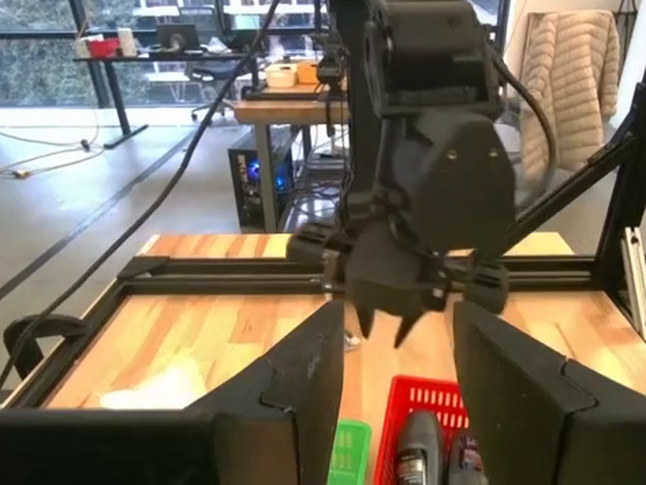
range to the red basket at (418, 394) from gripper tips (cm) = 36.4
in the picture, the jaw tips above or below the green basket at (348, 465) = above
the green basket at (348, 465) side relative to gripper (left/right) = left
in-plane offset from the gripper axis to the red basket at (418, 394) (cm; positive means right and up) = [4.3, -23.9]
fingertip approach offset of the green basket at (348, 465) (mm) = 190
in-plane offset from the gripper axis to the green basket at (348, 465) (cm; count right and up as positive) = [-2.4, -24.8]
